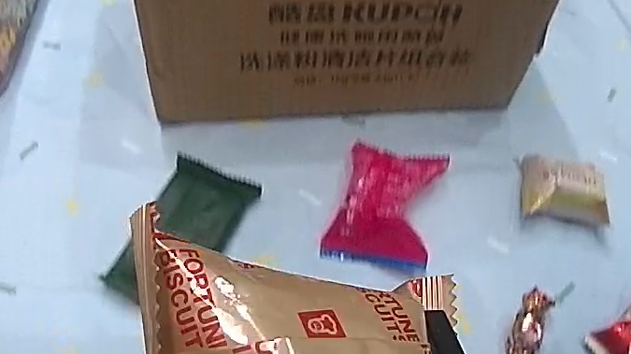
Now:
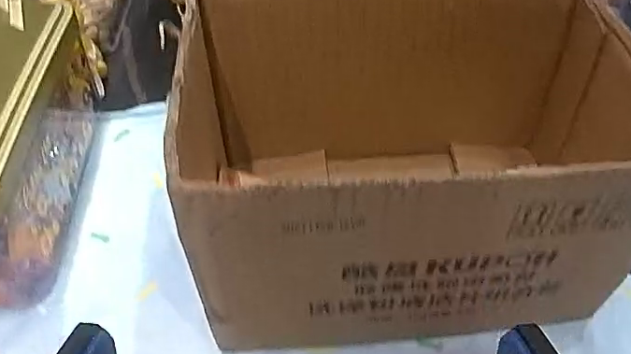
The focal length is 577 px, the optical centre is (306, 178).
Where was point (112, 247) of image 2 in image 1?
[62, 52]
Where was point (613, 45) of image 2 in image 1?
out of view
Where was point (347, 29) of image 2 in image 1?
out of view
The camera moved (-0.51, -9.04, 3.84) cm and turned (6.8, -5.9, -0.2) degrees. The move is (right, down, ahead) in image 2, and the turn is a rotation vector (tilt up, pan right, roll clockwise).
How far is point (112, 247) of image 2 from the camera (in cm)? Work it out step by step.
In image 1: (62, 52)
Lens distortion: too large to triangulate
Depth by eye ≈ 36.6 cm
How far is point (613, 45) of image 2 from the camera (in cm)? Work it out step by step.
In image 1: out of view, so can't triangulate
Depth by eye ≈ 28.1 cm
